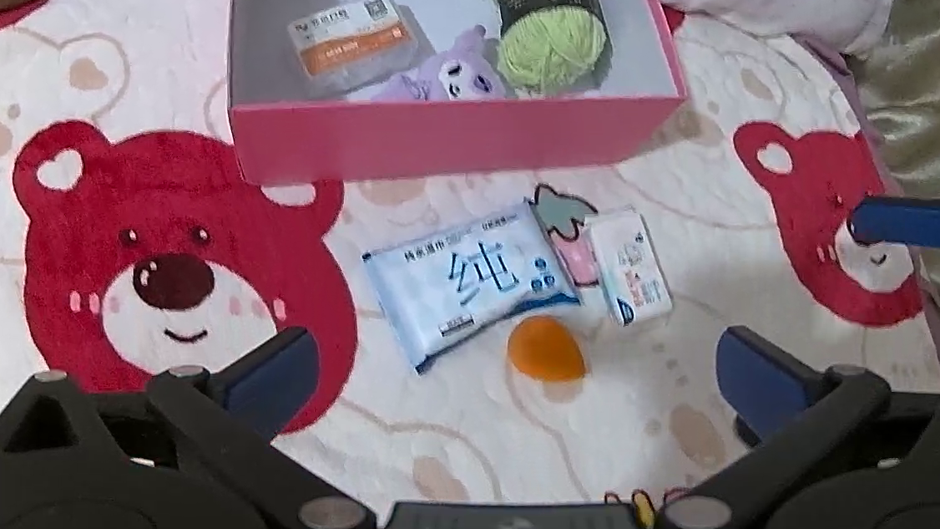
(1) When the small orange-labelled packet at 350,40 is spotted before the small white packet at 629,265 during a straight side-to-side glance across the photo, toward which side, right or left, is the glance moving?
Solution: Right
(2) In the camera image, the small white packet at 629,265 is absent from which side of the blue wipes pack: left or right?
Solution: Left
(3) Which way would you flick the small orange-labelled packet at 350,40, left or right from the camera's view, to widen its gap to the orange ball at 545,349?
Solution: Left
